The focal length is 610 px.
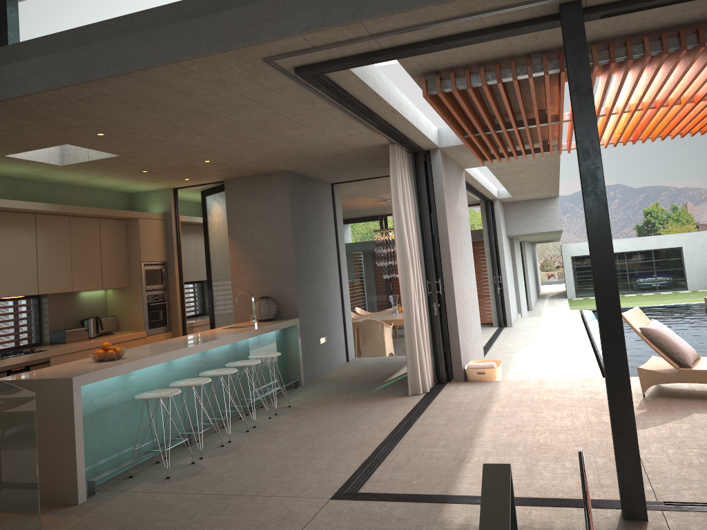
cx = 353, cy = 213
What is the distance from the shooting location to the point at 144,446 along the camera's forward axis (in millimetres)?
5346

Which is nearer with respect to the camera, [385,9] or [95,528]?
[385,9]

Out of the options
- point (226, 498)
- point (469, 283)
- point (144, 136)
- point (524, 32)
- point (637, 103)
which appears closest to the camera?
point (524, 32)

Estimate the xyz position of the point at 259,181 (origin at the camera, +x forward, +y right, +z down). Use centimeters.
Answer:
(866, -134, -45)

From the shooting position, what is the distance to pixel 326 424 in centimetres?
604

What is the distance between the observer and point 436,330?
24.8ft

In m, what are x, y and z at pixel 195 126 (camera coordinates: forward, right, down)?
(5.69, -1.47, -0.81)

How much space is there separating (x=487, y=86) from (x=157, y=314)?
6077 mm

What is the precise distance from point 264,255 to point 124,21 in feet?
15.0

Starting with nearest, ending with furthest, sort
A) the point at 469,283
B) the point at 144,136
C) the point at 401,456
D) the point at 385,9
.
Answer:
1. the point at 385,9
2. the point at 401,456
3. the point at 144,136
4. the point at 469,283

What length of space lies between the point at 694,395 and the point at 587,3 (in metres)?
4.27

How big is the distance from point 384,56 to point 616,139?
14.8 feet

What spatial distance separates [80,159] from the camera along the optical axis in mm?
6795

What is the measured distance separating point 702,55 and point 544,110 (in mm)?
1857

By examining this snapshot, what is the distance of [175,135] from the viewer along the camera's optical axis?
19.6 feet

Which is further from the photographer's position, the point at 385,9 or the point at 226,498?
the point at 226,498

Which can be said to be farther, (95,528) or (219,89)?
(219,89)

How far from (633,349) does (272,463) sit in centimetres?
791

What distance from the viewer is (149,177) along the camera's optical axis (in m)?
8.08

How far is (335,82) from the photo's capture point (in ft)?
15.5

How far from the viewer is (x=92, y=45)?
4192mm

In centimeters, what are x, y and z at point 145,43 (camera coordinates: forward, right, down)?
(406, -138, -114)

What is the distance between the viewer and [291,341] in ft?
27.2
